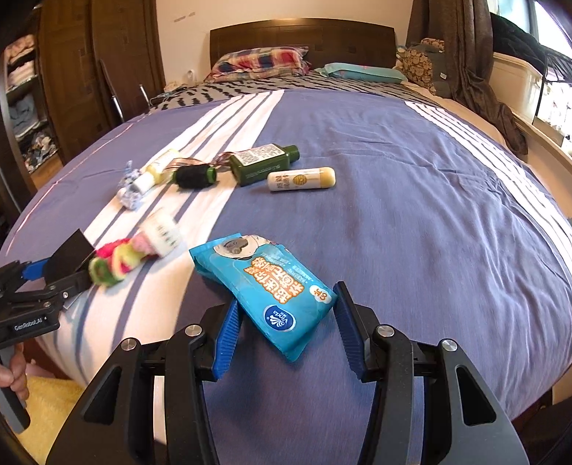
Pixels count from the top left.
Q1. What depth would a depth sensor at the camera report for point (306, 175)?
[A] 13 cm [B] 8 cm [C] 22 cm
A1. [C]

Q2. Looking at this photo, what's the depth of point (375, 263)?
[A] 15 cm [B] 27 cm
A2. [A]

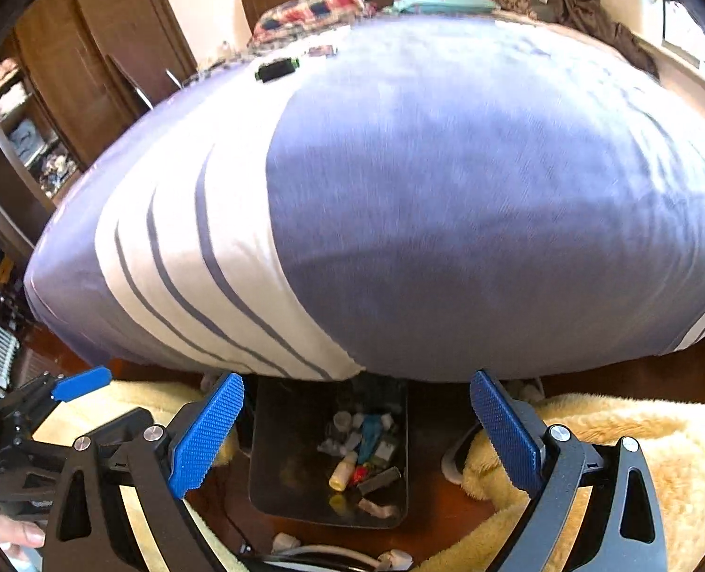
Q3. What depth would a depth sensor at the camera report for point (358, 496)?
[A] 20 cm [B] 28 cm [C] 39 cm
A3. [C]

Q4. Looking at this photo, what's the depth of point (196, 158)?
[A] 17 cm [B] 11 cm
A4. [A]

